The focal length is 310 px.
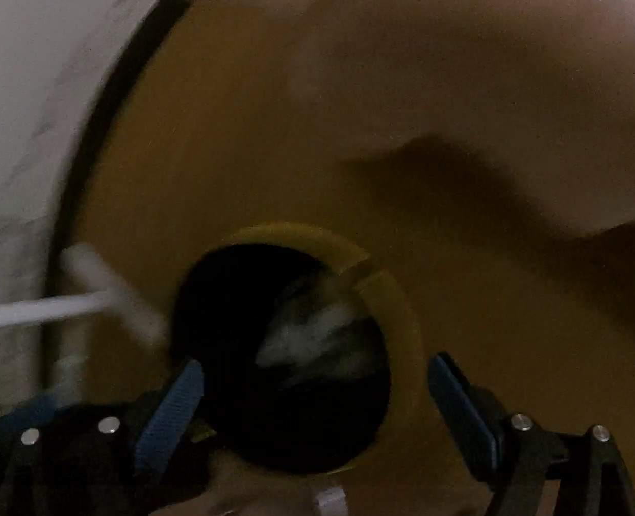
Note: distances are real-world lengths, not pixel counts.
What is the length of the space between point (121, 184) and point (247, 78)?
37.1 centimetres

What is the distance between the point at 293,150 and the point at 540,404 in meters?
0.535

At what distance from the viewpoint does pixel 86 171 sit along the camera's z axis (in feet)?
2.017

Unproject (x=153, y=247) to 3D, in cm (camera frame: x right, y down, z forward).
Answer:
(-33.0, -2.6, 57.2)

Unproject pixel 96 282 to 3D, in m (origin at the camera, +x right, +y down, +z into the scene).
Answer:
(-0.506, 0.047, 0.585)

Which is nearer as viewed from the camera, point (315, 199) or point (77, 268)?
point (315, 199)

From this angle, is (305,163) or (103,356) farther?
(103,356)

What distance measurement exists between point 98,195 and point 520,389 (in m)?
0.945

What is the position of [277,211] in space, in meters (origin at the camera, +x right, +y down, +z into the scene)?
(-0.063, -0.073, 0.491)

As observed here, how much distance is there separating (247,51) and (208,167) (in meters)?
0.258

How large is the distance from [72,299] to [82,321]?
0.095 meters

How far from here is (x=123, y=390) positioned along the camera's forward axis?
59.3 cm

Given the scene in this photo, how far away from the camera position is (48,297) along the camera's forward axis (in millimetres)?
617

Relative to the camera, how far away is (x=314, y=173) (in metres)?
0.471

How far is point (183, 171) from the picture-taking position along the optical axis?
553 mm

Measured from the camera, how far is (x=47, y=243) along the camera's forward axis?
0.583 m

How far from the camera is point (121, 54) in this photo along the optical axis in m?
0.538

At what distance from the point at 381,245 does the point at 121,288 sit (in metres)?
0.554

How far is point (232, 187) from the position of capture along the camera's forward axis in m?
0.519

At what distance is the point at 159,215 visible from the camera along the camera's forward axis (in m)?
0.569

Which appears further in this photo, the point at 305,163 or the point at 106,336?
the point at 106,336
